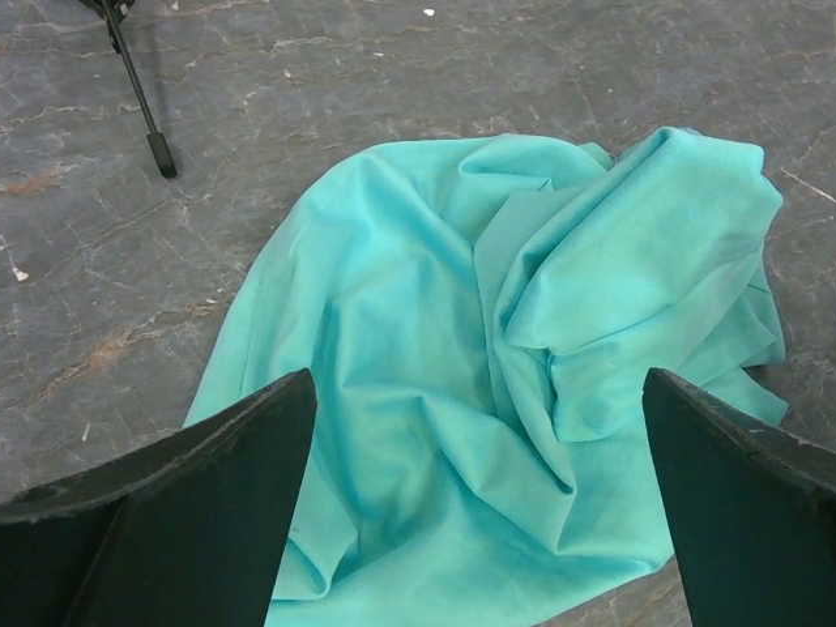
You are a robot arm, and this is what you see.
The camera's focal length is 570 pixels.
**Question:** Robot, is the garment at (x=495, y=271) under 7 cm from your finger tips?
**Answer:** no

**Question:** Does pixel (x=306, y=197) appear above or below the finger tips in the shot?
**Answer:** above

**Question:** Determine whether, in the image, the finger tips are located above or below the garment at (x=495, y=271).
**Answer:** below

